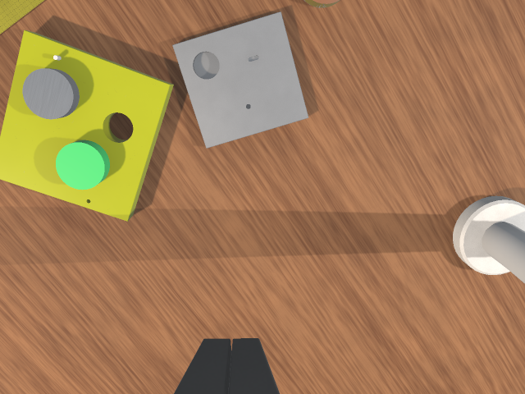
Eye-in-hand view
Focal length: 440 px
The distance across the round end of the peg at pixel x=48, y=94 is 5 cm.
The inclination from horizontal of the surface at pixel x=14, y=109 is 0°.
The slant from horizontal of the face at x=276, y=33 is 0°.
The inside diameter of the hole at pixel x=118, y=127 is 3 cm.
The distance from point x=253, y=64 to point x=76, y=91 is 18 cm.
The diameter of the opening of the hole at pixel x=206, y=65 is 3 cm.
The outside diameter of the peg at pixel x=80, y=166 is 5 cm.
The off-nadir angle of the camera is 15°.
